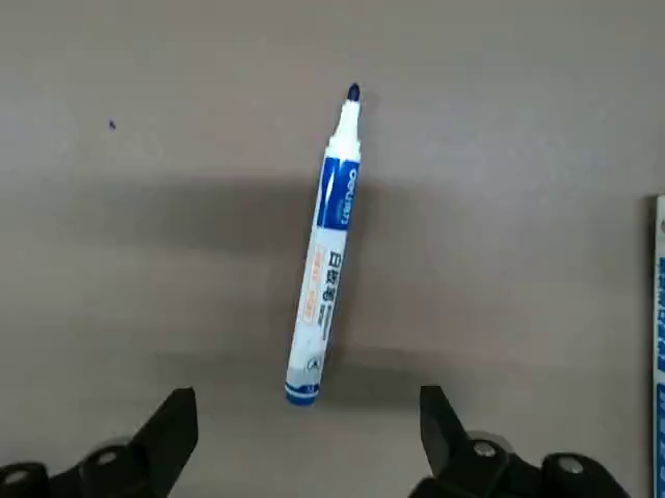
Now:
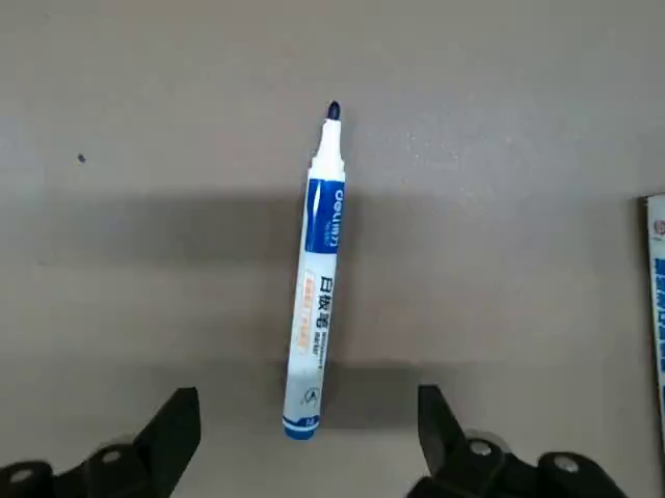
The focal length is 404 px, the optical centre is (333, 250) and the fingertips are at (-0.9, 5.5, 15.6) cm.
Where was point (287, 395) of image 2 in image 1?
[290, 363]
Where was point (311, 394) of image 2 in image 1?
[313, 363]
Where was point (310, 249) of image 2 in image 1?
[321, 225]
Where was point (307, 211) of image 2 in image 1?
[321, 188]
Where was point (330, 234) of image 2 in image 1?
[342, 212]
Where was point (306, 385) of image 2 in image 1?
[309, 354]
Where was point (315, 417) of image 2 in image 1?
[315, 385]
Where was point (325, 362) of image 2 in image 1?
[329, 335]
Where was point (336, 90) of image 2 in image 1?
[356, 74]
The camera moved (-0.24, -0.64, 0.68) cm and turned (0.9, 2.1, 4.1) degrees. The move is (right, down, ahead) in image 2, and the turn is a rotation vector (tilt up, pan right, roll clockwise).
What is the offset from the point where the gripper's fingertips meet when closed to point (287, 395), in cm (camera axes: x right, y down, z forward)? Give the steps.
Match in image 1: (290, 363)
Lens distortion: small
Without the rotation = (290, 363) rotated by (-0.9, -2.1, -4.1) degrees = (283, 374)
Shift in y = 374 - 395 = -21 px
Pixels from centre = 374 - 250 = 124 px
Depth = (focal length * move down - pixels from centre * move ahead) / shift = (404 * (-0.64) - 124 * 0.68) / (-21) = (-258.56 - 84.32) / (-21) = -342.88 / (-21) = 16.3 cm
Right of the camera = (x - centre x) * depth / focal length = (287 - 333) * 16.3 / 404 = -1.9 cm
Down from the camera = (y - centre y) * depth / focal length = (395 - 250) * 16.3 / 404 = 5.9 cm
From the fingertips = (right, down, depth) - fingertips = (-1.9, 5.9, 16.3) - (-0.9, 5.5, 15.6) = (-1.0, 0.4, 0.7) cm
Is that point where the fingertips would close? maybe
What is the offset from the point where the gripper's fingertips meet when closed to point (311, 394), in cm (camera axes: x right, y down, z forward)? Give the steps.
Match in image 1: (313, 363)
Lens distortion: small
Without the rotation = (313, 363) rotated by (-0.9, -2.1, -4.1) degrees = (306, 372)
Shift in y = 372 - 394 = -22 px
Pixels from centre = 372 - 250 = 122 px
Depth = (focal length * move down - pixels from centre * move ahead) / shift = (404 * (-0.64) - 122 * 0.68) / (-22) = (-258.56 - 82.96) / (-22) = -341.52 / (-22) = 15.5 cm
Right of the camera = (x - centre x) * depth / focal length = (311 - 333) * 15.5 / 404 = -0.8 cm
Down from the camera = (y - centre y) * depth / focal length = (394 - 250) * 15.5 / 404 = 5.5 cm
From the fingertips = (right, down, depth) - fingertips = (-0.8, 5.5, 15.5) - (-0.9, 5.5, 15.6) = (0.1, 0.0, -0.1) cm
Is that point where the fingertips would close? yes
